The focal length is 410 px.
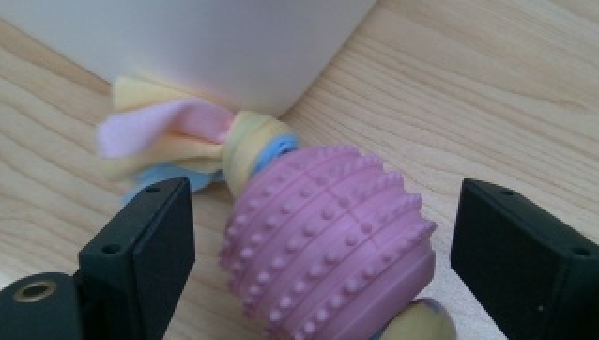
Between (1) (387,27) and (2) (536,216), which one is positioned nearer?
(2) (536,216)

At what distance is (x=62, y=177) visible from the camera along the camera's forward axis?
14.8cm

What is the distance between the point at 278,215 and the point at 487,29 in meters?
0.159

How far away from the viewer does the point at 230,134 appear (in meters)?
0.123

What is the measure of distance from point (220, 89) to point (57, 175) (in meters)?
0.074

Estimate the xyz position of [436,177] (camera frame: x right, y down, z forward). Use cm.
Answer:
(5.4, 0.3, 16.1)

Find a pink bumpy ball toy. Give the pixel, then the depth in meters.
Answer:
(325,250), 0.092 meters

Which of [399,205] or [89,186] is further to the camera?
[89,186]

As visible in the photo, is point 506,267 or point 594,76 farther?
point 594,76

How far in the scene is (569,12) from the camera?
0.209 m

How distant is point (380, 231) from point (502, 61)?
0.140 meters

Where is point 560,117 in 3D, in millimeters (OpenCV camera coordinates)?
(113, -23, 179)

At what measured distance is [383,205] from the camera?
0.264ft

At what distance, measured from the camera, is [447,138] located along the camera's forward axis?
6.69 inches

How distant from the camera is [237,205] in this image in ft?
0.286

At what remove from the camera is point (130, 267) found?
6.6cm

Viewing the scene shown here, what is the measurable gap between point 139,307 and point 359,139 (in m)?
0.116

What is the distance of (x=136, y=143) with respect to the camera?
0.104 metres
